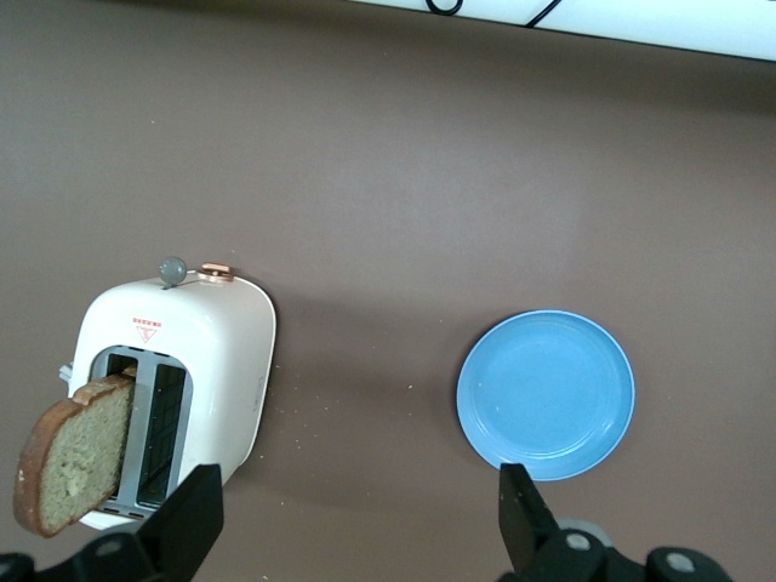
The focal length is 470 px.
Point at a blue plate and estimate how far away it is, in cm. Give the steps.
Position in the image: (546, 394)
Edges: (461, 366), (631, 421)
Size in the image = √((631 − 461)² + (421 − 366)²) = 179 px
Real size ≈ 20.1 cm
Distance = focal length × real size ÷ size in the image = 470 × 20.1 ÷ 179 = 52.8 cm
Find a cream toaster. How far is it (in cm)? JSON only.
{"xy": [212, 364], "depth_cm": 38.8}
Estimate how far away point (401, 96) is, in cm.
51.7
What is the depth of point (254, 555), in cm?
57.6
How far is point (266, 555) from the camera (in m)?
0.575
